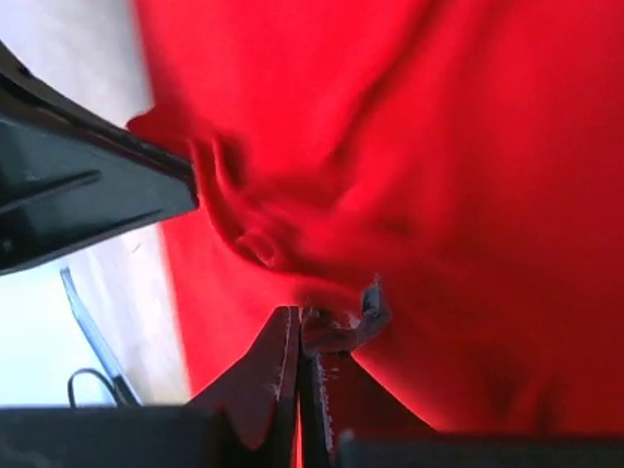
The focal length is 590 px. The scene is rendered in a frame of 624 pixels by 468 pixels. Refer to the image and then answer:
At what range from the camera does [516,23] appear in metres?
0.097

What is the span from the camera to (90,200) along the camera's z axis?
219 millimetres

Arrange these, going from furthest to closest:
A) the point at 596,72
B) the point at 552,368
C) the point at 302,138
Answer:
the point at 302,138, the point at 552,368, the point at 596,72

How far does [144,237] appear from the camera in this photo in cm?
35.3

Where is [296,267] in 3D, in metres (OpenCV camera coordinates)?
(-0.005, 0.010, 0.172)

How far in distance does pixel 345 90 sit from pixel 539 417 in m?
0.082

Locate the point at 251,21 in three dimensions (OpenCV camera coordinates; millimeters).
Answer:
(-17, -60, 168)

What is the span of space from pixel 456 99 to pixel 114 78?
0.227 metres

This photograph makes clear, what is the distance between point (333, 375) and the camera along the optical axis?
3.76 inches

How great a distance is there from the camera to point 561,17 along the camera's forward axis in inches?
3.55

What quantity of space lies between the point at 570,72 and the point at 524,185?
2.1cm

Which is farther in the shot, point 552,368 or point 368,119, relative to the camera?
point 368,119

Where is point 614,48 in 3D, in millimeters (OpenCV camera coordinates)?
(44, -27, 86)

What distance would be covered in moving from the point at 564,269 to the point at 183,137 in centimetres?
15.1

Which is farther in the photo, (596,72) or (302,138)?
(302,138)

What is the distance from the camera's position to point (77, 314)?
77.1cm

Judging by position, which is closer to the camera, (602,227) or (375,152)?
(602,227)

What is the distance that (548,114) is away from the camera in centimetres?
9.7

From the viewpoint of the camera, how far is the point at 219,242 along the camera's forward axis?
0.677 feet

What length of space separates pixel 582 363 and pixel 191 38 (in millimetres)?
157

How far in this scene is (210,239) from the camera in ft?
0.725

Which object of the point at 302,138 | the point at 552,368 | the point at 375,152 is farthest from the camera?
the point at 302,138
